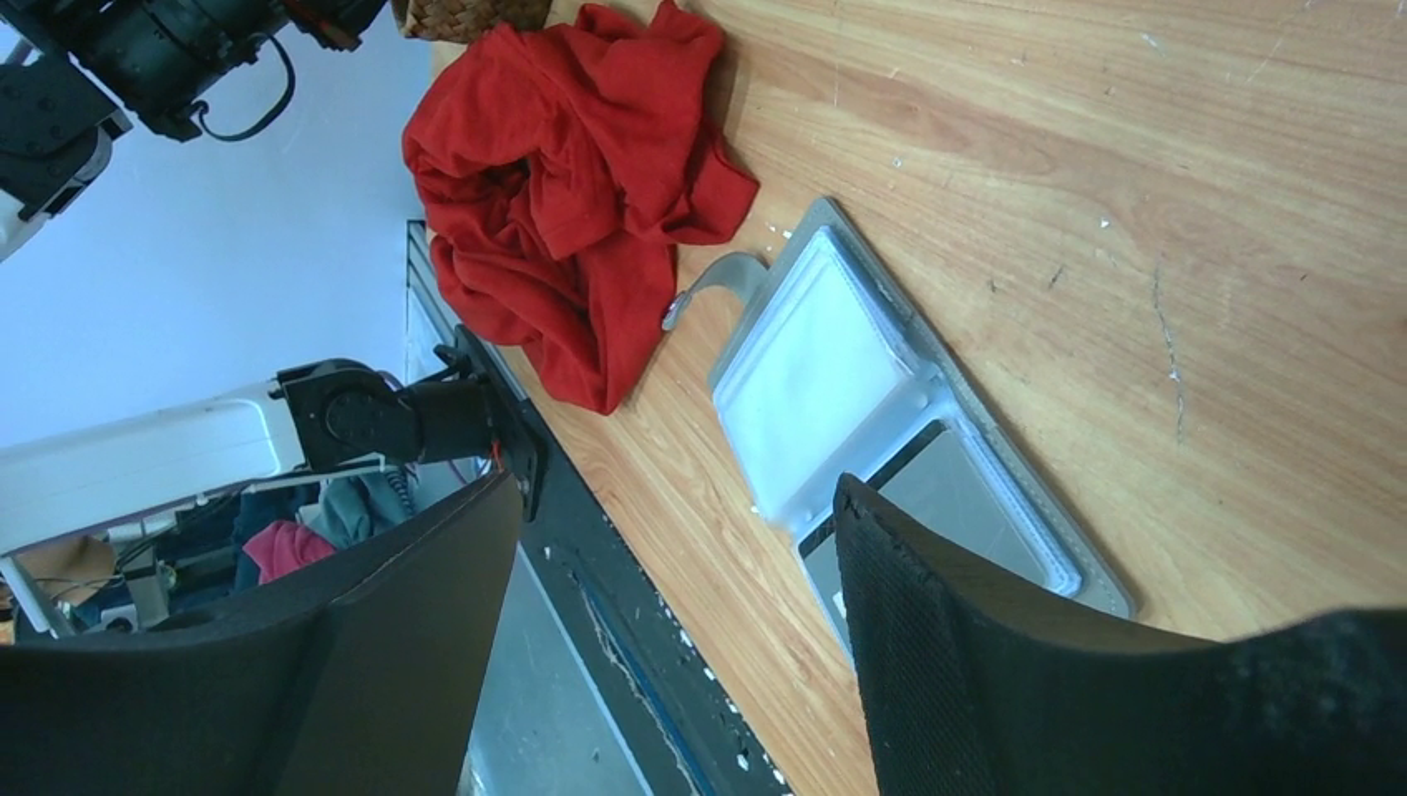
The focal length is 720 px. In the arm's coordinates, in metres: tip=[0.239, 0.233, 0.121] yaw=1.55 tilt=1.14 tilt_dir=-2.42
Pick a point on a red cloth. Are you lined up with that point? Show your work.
Red cloth: pixel (573, 173)
Where the gripper would land if it went straight down: (957, 439)
Gap right in the image ≈ -0.193 m
Gap up in the image ≈ 0.097 m
Image right, in the arm's axes = (cos(yaw), sin(yaw)) = (cos(1.55), sin(1.55)) = (0.021, 1.000)
Image up, in the arm's axes = (-sin(yaw), cos(yaw)) = (-1.000, 0.021)
Move = gap right * image right + gap up * image up = -0.193 * (0.021, 1.000) + 0.097 * (-1.000, 0.021) = (-0.101, -0.191) m
Target = tip + move = (0.239, 0.233) + (-0.101, -0.191) = (0.138, 0.042) m
Length of the move = sqrt((-0.101)^2 + (-0.191)^2) = 0.216 m
Lined up (within 0.02 m)? 0.216 >= 0.02, so no
